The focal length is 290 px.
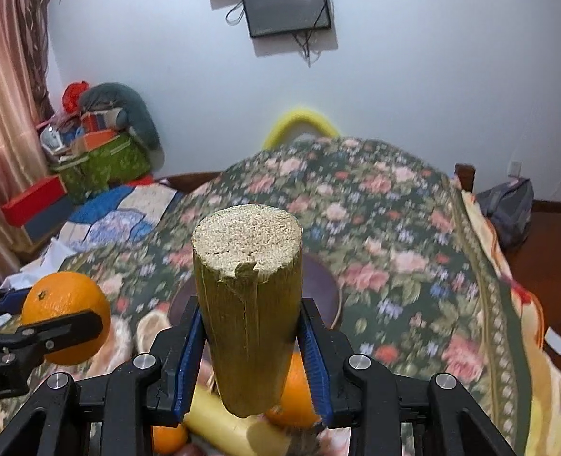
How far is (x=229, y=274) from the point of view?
8.1cm

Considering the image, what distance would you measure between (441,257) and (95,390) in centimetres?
42.3

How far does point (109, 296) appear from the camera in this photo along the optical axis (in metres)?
0.343

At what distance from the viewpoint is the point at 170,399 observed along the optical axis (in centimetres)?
6.0

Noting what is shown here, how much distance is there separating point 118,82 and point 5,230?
1.151 meters

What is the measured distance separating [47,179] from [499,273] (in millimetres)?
1443

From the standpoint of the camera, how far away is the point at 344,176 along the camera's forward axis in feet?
1.967

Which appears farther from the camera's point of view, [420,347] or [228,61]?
[228,61]

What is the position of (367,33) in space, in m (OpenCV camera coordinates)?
(0.441, -0.918, 1.139)

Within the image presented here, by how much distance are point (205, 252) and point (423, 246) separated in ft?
1.286

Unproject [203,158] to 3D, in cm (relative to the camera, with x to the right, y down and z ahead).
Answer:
(-45.8, -42.0, 170.4)

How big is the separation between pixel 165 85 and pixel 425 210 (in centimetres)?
157.4

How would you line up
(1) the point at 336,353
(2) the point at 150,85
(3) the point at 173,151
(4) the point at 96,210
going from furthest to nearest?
(3) the point at 173,151 > (2) the point at 150,85 > (4) the point at 96,210 > (1) the point at 336,353

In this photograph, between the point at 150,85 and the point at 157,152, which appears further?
the point at 157,152

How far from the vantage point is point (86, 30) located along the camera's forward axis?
1316mm

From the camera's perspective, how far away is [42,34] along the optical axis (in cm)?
122.8

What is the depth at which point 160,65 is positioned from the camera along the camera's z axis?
1.415m

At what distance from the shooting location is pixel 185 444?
7.03 inches

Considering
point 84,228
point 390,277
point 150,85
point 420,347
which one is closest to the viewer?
point 420,347

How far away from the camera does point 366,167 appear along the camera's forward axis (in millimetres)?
616

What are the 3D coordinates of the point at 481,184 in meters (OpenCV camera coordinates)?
(1.164, -0.255, 1.399)

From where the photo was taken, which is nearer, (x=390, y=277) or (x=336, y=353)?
(x=336, y=353)

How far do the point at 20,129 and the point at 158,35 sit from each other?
1.034 m
